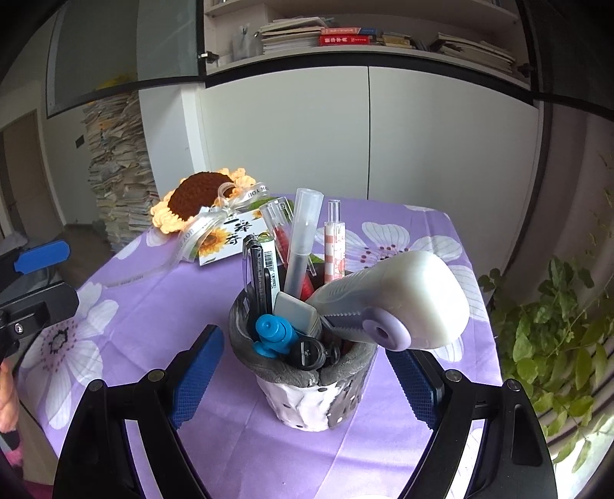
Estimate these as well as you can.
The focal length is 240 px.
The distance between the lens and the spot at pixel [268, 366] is 3.1 in.
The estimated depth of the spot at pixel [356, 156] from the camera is 22.8 in.
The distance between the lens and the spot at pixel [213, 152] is 26.8 in.
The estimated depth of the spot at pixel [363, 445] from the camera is 4.8 in.
